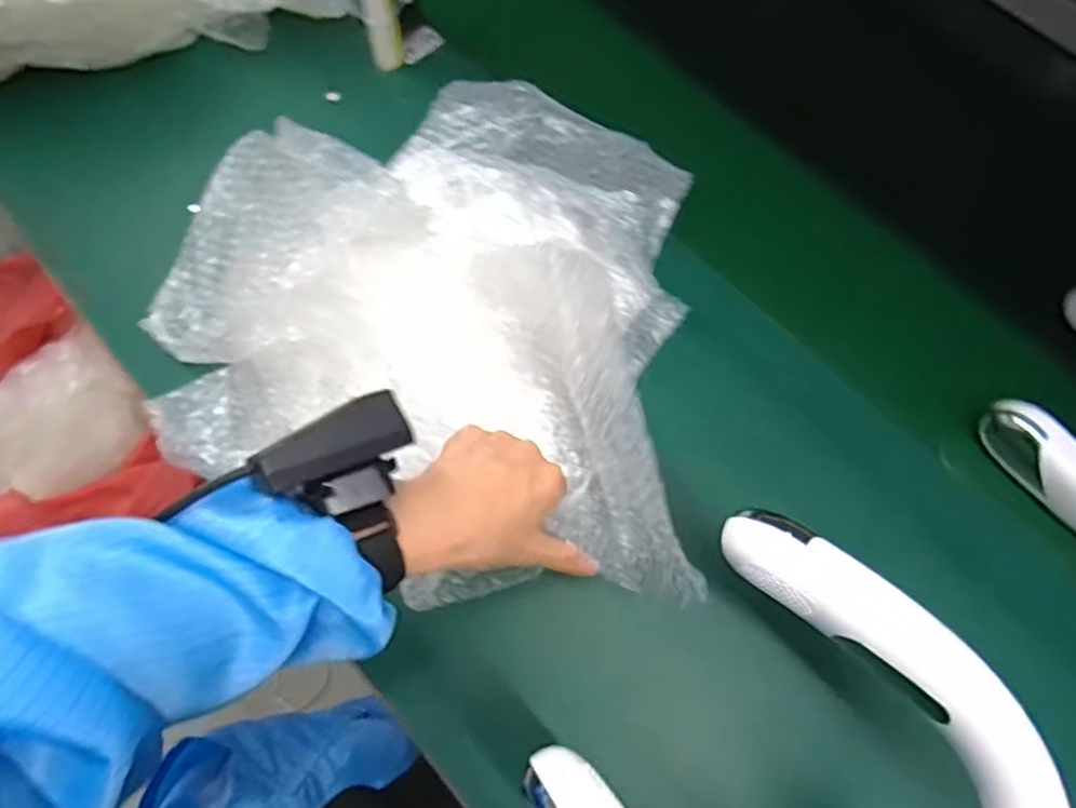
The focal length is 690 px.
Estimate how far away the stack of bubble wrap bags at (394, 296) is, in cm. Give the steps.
Endpoints: (141, 320), (682, 320)
Physical size ~ 36.8 cm
Size in pixels = 682 - 141 = 541 px
Distance from the camera = focal length * physical size / size in pixels = 690 * 36.8 / 541 = 46.9 cm
